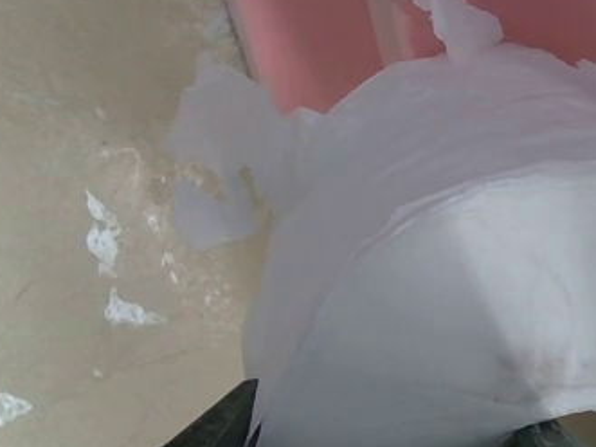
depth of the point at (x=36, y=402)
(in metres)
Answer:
0.396
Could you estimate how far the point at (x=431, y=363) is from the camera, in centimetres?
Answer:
11.4
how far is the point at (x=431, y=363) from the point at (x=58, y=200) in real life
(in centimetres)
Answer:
28.8
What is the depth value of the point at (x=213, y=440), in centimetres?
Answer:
11.1
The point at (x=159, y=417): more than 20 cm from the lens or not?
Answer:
Yep.
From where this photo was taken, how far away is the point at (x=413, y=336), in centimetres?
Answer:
11.3
